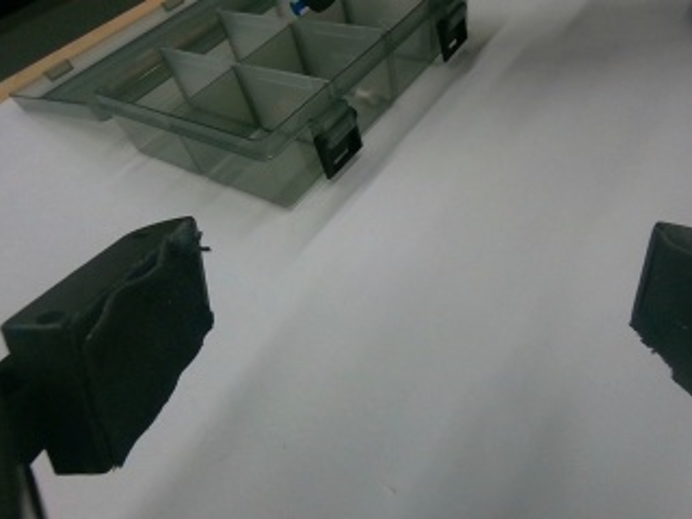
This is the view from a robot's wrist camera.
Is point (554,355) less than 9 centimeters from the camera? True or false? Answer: false
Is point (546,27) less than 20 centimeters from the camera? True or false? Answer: false
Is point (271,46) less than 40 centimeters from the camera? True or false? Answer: true
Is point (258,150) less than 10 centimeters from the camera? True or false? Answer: false
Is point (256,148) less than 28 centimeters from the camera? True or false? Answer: true
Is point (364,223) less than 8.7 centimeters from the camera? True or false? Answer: false
